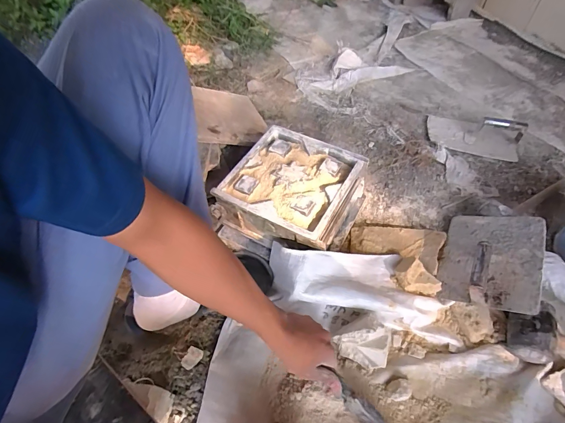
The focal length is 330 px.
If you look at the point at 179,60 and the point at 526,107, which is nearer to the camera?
the point at 179,60

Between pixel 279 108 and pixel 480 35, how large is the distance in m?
0.92

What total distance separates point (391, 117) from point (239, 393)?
80.0 cm

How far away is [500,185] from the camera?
0.78 meters

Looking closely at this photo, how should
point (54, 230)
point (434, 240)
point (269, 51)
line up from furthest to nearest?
point (269, 51) > point (434, 240) > point (54, 230)

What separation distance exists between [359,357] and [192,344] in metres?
0.29

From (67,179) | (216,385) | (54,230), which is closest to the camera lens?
(67,179)

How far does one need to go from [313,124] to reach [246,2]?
752 mm

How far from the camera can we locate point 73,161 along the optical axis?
0.27 meters

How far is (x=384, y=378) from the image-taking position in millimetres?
547

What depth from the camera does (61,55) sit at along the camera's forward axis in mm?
358

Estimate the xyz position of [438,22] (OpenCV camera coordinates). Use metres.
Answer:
(0.621, -0.750, 1.294)

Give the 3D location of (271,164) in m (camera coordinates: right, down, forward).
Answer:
(-0.023, -0.099, 0.698)

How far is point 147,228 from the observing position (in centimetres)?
35.4

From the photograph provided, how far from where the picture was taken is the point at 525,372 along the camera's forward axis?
1.776 ft

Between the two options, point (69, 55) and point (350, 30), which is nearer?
point (69, 55)

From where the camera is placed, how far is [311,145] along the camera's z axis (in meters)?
0.71

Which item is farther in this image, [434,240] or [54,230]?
[434,240]

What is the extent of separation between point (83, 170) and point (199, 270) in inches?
7.18

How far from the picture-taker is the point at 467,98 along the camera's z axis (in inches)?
38.92

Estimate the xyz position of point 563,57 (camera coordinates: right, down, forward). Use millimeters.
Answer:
(990, -542, 1135)

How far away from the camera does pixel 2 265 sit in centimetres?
27.3

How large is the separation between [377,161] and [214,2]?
32.53 inches
